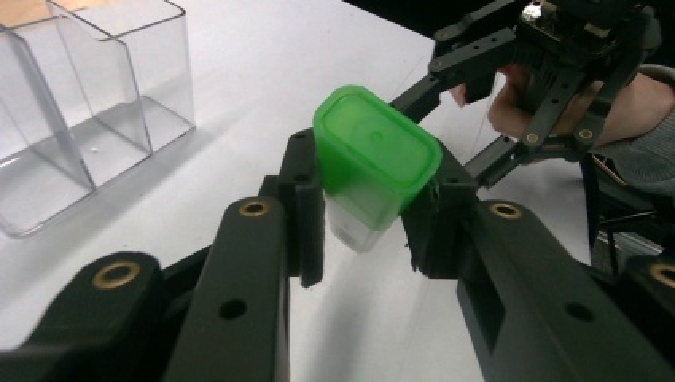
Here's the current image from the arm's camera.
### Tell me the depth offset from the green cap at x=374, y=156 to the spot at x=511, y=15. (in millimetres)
~117mm

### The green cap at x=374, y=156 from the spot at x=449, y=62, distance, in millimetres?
~138mm

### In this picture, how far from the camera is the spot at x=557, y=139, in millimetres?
~168mm

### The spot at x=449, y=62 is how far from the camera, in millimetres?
~192mm

